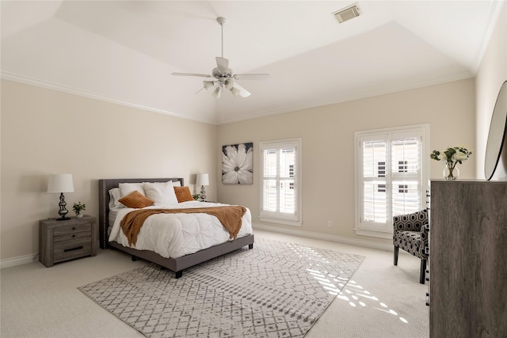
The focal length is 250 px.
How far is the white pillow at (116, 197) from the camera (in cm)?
450.4
